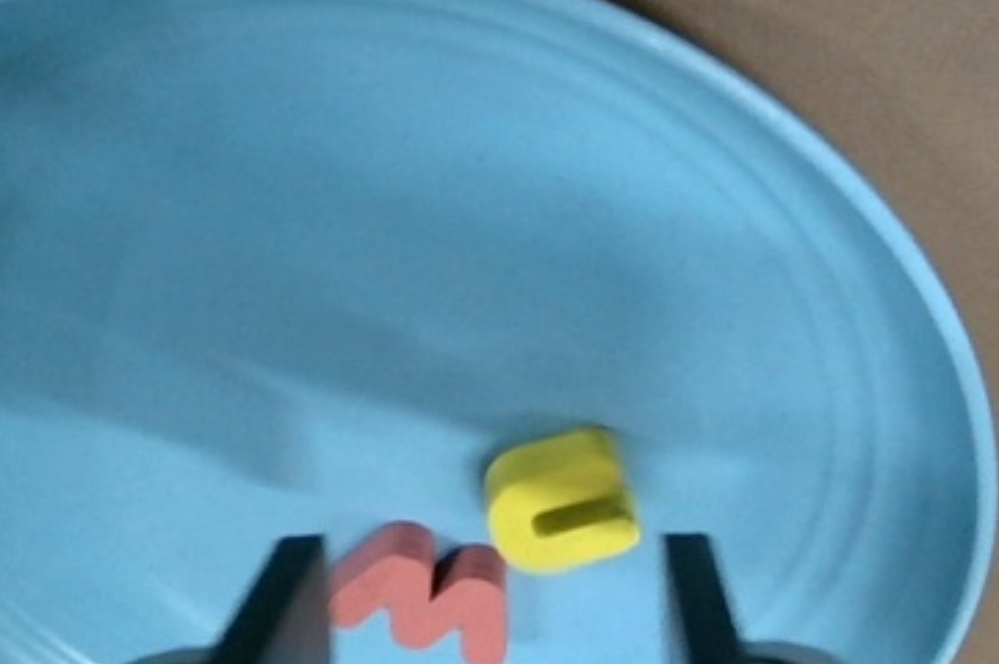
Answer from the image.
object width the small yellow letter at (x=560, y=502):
2.3 centimeters
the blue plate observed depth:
16.0 centimeters
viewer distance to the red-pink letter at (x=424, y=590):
18.9 centimeters
